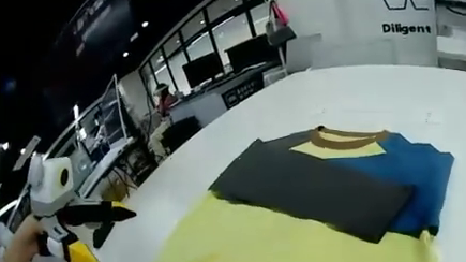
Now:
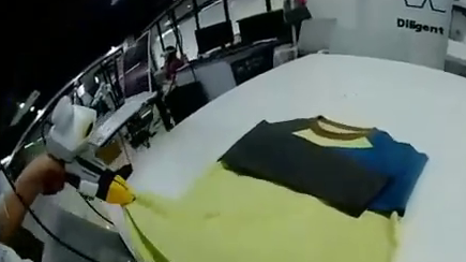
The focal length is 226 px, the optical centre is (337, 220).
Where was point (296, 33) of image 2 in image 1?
[283, 55]
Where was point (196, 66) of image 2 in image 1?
[189, 100]
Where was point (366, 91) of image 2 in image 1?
[351, 102]
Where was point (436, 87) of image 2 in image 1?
[432, 85]
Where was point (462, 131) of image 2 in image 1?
out of view
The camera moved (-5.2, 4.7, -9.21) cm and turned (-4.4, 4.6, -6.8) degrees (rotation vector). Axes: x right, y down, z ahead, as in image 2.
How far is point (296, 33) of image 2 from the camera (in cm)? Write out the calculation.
Match in image 1: (283, 55)
Lens distortion: too large to triangulate
Depth by eye ≈ 187.9 cm
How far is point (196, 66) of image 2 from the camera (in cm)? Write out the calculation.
Match in image 1: (189, 100)
Lens distortion: too large to triangulate
Depth by eye ≈ 162.6 cm
